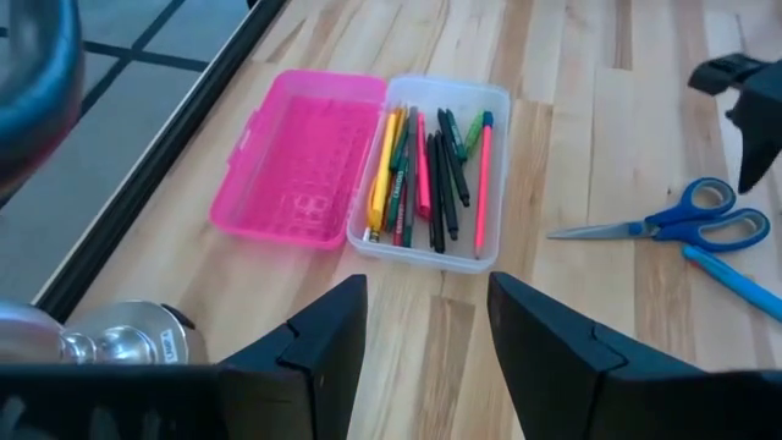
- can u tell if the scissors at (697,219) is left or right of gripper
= right
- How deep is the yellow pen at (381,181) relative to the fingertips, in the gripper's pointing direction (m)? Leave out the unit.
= 0.284
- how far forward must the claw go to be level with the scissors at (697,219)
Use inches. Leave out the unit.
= 9.9
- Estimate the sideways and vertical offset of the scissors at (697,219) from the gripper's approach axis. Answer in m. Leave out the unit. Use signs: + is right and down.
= 0.273, 0.066
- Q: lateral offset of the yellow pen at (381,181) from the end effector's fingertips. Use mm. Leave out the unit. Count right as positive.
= -23
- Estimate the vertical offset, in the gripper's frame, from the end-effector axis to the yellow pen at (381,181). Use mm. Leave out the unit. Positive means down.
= 38
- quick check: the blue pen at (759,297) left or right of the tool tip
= right
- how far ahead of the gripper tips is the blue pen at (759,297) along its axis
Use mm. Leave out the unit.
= 189
